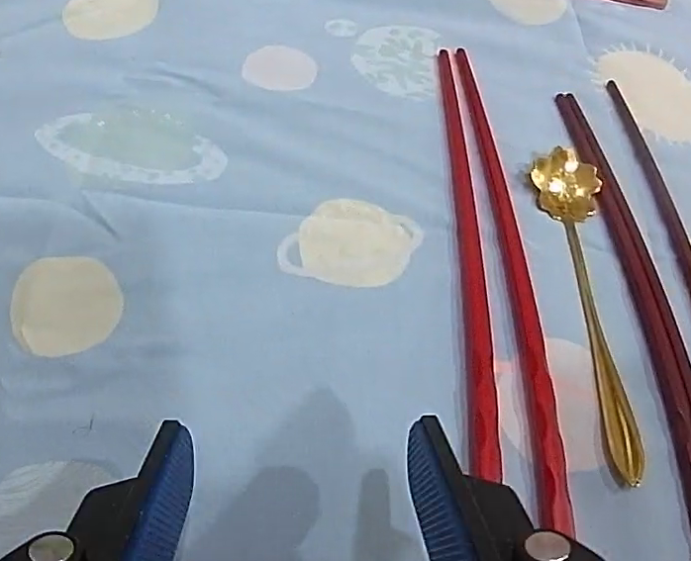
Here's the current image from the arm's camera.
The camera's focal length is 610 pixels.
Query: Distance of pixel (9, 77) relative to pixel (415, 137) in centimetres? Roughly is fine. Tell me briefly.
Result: Roughly 17 centimetres.
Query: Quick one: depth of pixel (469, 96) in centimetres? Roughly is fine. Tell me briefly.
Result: Approximately 23 centimetres.
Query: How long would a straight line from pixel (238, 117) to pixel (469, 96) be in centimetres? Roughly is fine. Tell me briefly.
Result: 9 centimetres
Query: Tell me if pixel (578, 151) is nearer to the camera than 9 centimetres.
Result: no
